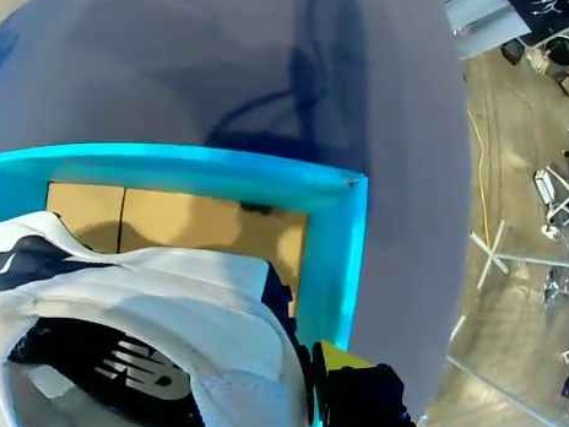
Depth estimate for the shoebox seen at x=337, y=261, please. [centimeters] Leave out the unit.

15.4

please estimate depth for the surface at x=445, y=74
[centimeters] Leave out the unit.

32.0

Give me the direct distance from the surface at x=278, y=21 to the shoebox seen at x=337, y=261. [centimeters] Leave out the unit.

34.2

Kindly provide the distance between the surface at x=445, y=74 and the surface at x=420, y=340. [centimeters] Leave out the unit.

41.3

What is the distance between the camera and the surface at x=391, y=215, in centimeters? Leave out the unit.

28.9

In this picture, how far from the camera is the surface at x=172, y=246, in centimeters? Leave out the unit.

26.0

